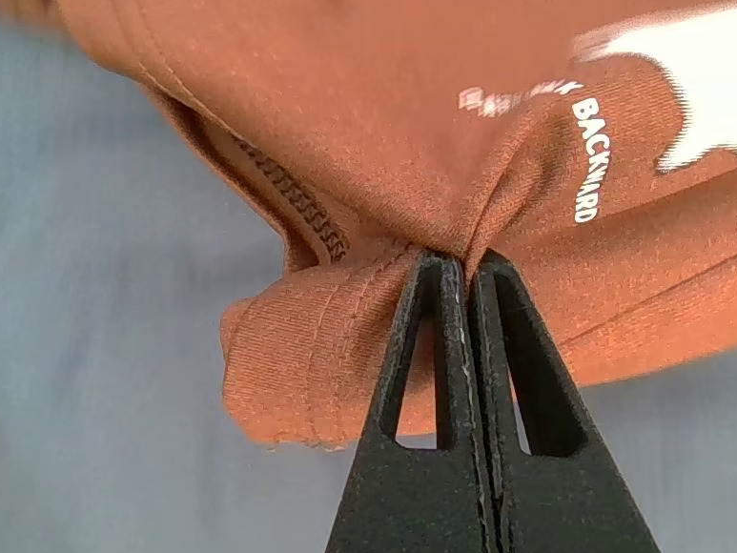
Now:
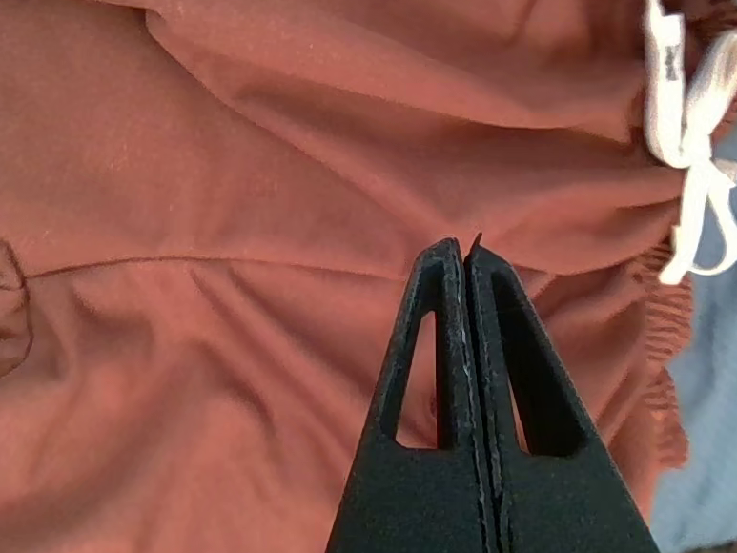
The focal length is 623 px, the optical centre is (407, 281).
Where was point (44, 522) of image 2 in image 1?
hidden
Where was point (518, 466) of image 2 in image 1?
on the gripper
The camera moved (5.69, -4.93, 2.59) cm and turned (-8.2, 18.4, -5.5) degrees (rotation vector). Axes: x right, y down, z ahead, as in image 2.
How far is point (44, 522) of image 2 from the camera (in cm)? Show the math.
Match in image 1: hidden, so can't triangulate
Estimated depth: about 23.0 cm
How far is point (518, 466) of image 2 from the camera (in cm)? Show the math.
Match in image 1: it moves with the camera, so can't triangulate
Estimated depth: about 8.1 cm
